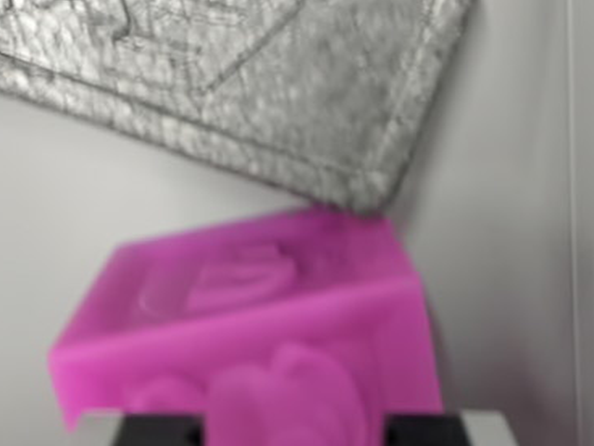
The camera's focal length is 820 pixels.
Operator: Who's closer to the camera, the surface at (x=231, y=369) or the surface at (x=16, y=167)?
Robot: The surface at (x=231, y=369) is closest.
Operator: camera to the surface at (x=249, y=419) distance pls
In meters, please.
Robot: Somewhere near 0.124 m.
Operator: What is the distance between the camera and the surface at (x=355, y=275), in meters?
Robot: It's roughly 0.125 m from the lens.
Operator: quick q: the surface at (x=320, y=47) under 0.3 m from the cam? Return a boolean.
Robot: true
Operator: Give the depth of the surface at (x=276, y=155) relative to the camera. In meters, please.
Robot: Roughly 0.135 m from the viewpoint.
